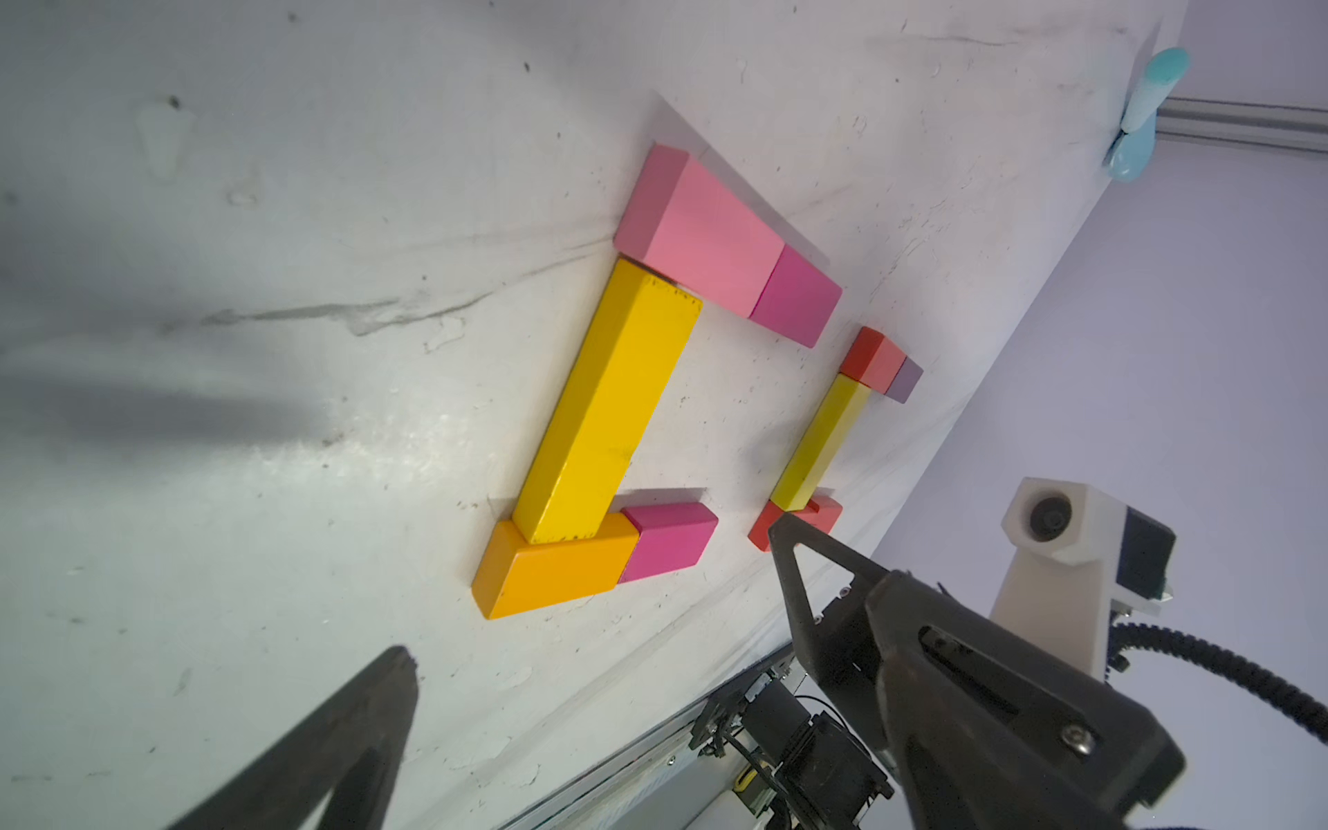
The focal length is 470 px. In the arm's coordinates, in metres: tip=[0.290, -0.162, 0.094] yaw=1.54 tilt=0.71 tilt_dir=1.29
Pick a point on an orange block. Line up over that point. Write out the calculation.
Orange block: pixel (528, 577)
Spot straight below the gripper: (488, 459)
Gap right in the picture ≈ -0.001 m
Gap up in the picture ≈ -0.041 m
Picture right, in the arm's axes = (cos(yaw), sin(yaw)) = (cos(1.54), sin(1.54)) = (0.031, 1.000)
Picture up, in the arm's axes = (-sin(yaw), cos(yaw)) = (-1.000, 0.031)
Move = gap right × picture right + gap up × picture up = -0.001 × (0.031, 1.000) + (-0.041) × (-1.000, 0.031) = (0.041, -0.002) m
Goal = tip + move = (0.290, -0.162) + (0.041, -0.002) = (0.331, -0.164) m
Distance to move = √(0.041² + (-0.002)²) = 0.041 m
Lined up already (within 0.02 m)? 0.041 ≥ 0.02, so no
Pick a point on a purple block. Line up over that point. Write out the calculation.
Purple block: pixel (675, 528)
Spot straight below the gripper: (488, 459)
Gap right in the picture ≈ 0.068 m
Gap up in the picture ≈ -0.071 m
Picture right, in the arm's axes = (cos(yaw), sin(yaw)) = (cos(1.54), sin(1.54)) = (0.031, 1.000)
Picture up, in the arm's axes = (-sin(yaw), cos(yaw)) = (-1.000, 0.031)
Move = gap right × picture right + gap up × picture up = 0.068 × (0.031, 1.000) + (-0.071) × (-1.000, 0.031) = (0.073, 0.066) m
Goal = tip + move = (0.290, -0.162) + (0.073, 0.066) = (0.363, -0.096) m
Distance to move = √(0.073² + 0.066²) = 0.098 m
Lined up already (within 0.02 m)? 0.098 ≥ 0.02, so no
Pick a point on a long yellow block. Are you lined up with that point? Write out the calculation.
Long yellow block: pixel (647, 315)
Spot straight below the gripper: (488, 459)
Gap right in the picture ≈ 0.050 m
Gap up in the picture ≈ 0.036 m
Picture right, in the arm's axes = (cos(yaw), sin(yaw)) = (cos(1.54), sin(1.54)) = (0.031, 1.000)
Picture up, in the arm's axes = (-sin(yaw), cos(yaw)) = (-1.000, 0.031)
Move = gap right × picture right + gap up × picture up = 0.050 × (0.031, 1.000) + 0.036 × (-1.000, 0.031) = (-0.034, 0.051) m
Goal = tip + move = (0.290, -0.162) + (-0.034, 0.051) = (0.256, -0.111) m
Distance to move = √((-0.034)² + 0.051²) = 0.061 m
Lined up (within 0.02 m)? 0.061 ≥ 0.02, so no
